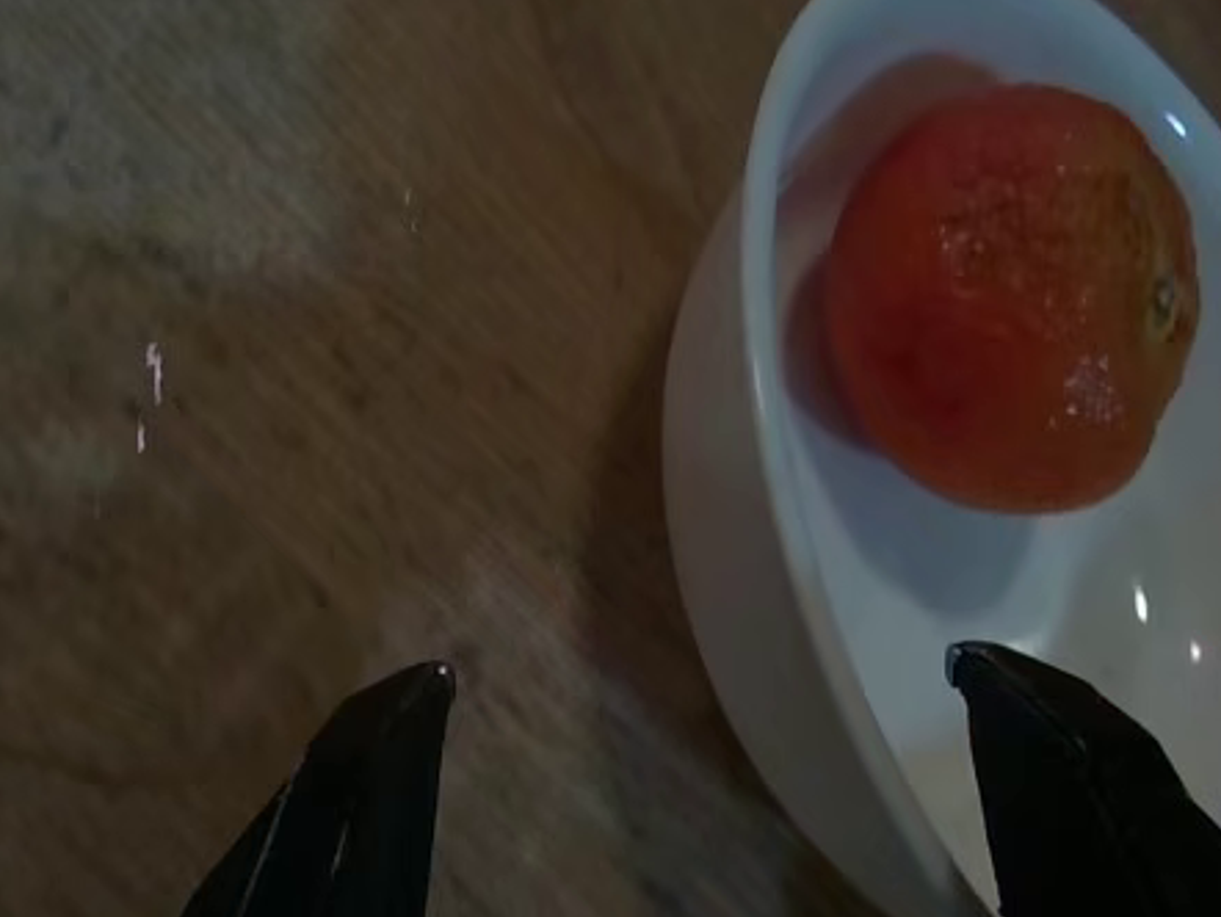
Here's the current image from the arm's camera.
To grasp the orange fruit, what opening width is needed (millimeters)?
Answer:
about 53 mm
Please determine how far apart the white bowl and the orange fruit are. I need it in millimeters.
Answer:
about 70 mm
What's the camera's distance to the white bowl (millimeters)?
Answer:
about 111 mm
Depth of the orange fruit from the viewer (millimeters)?
Answer:
about 145 mm
